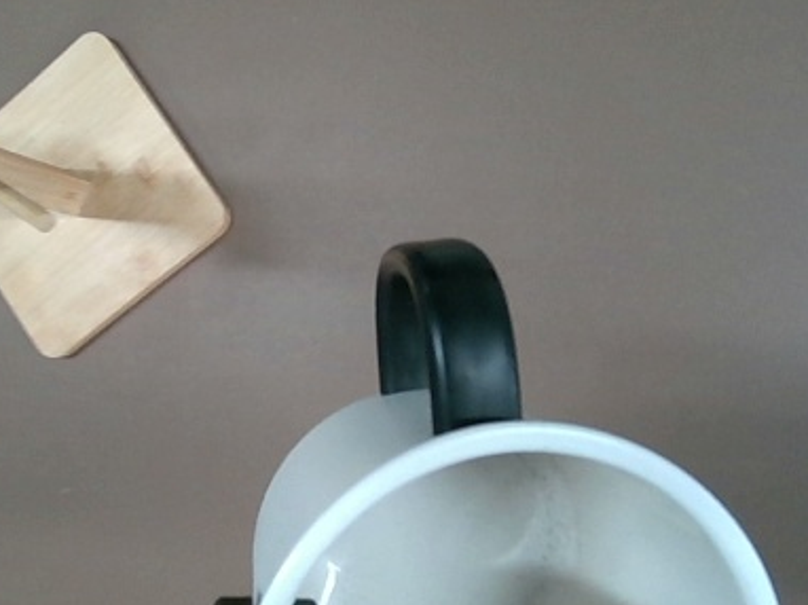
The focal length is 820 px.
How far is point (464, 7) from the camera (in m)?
0.485
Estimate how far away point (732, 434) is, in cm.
46.2
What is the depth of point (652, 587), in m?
0.169
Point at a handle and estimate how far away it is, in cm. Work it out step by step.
Location: (445, 333)
Opposite edges: (434, 242), (455, 427)
Apparent span = sqrt((455 - 434)**2 + (427 - 242)**2) = 186 px
True span ~ 3.4 cm
Depth = focal length * true span / apparent span = 820 * 3.4 / 186 = 15.0 cm
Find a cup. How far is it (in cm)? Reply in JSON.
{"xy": [540, 576], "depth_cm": 20.5}
